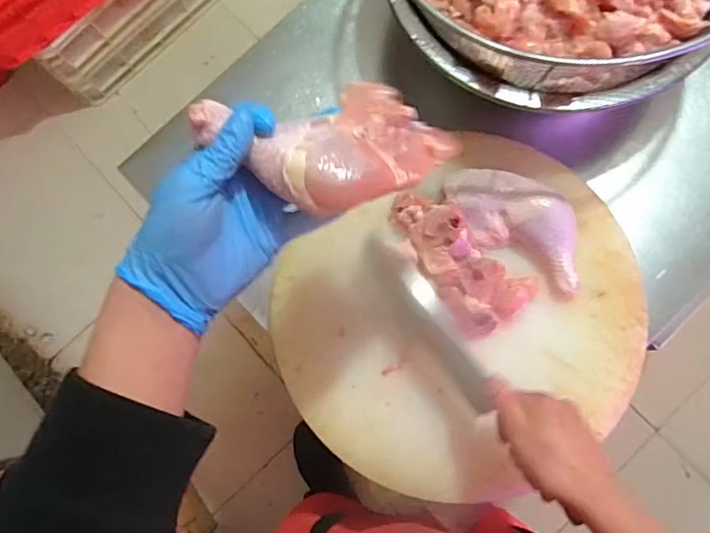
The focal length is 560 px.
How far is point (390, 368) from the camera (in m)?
0.593
